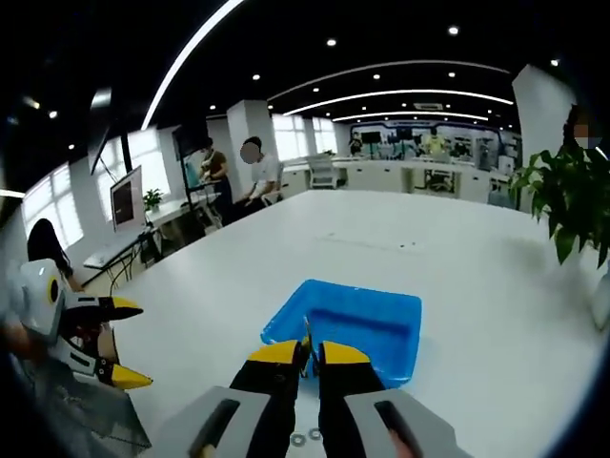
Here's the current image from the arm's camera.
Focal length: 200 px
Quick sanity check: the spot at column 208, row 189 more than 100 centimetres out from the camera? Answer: yes
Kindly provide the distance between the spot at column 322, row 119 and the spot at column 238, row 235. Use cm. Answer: about 637.8 centimetres
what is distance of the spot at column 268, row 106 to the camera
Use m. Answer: about 3.687 metres
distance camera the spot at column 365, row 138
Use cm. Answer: about 473.4 centimetres
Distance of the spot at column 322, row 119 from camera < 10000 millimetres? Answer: yes
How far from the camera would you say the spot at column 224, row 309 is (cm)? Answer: about 33.4 centimetres
